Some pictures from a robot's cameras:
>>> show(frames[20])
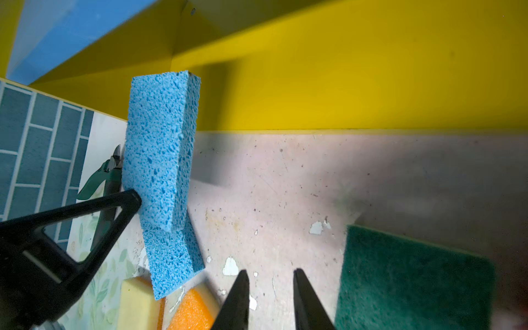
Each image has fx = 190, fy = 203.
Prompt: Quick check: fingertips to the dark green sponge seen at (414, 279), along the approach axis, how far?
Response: 0.6 cm

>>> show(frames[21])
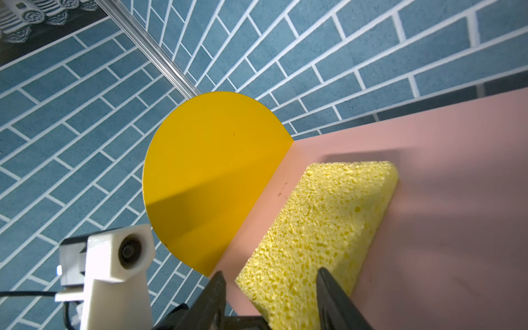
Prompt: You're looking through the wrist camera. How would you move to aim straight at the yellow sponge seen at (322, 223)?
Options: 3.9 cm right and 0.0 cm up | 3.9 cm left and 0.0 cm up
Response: 3.9 cm right and 0.0 cm up

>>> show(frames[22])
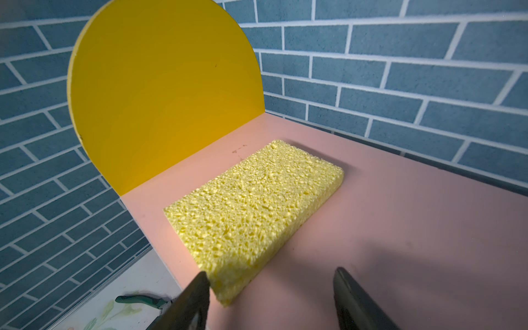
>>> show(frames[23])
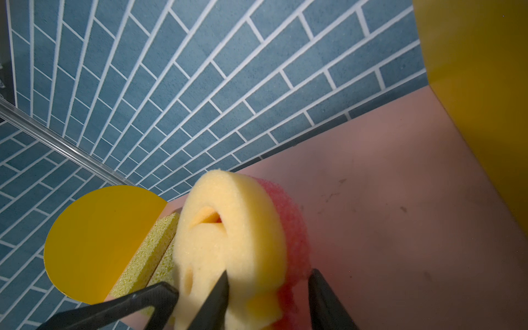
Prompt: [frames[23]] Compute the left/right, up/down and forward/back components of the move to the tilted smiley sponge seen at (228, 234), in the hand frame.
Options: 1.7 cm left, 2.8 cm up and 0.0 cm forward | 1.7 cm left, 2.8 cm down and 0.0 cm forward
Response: 1.7 cm left, 2.8 cm up and 0.0 cm forward

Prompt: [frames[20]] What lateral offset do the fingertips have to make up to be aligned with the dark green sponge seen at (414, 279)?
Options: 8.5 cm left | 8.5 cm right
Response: 8.5 cm right

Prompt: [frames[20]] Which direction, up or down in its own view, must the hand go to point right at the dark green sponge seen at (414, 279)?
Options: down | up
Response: down

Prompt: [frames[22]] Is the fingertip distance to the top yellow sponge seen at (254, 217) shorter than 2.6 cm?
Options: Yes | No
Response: No

